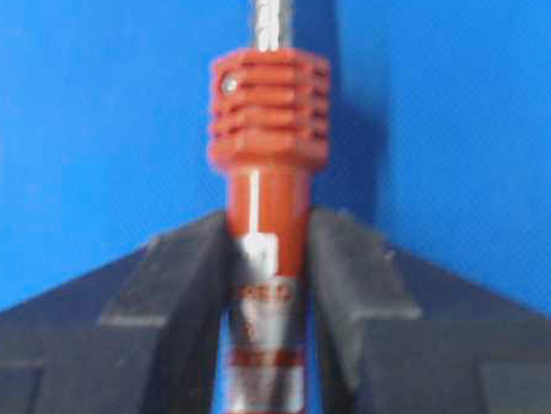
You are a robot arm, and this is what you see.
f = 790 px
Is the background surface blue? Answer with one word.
Yes
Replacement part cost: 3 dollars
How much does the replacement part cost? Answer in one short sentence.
The replacement part costs 3 dollars.
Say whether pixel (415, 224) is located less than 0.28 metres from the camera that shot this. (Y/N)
Y.
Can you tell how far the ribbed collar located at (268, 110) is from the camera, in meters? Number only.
0.151
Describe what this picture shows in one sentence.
Dark gripper jaws are on either side of a red-orange object with a ribbed collar and a metal shaft, against a blue surface.
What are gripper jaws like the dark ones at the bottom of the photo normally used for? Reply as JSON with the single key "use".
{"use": "grasping and holding objects"}
